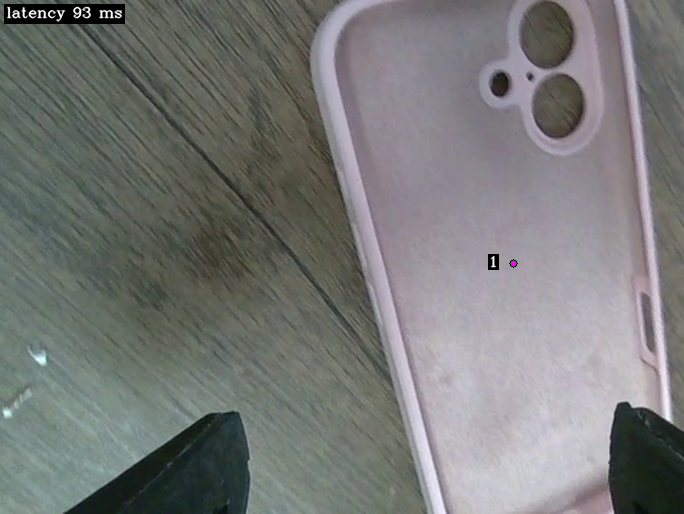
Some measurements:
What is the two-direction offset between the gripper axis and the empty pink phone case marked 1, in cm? right 2.2; up 0.4
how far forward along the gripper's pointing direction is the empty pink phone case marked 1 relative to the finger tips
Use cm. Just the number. 5.9
